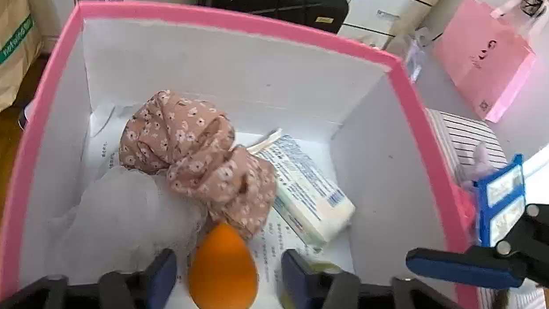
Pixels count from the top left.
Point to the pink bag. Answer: (485, 56)
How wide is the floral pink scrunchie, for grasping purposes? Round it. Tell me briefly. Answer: 2 in or so.
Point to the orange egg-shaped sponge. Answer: (223, 276)
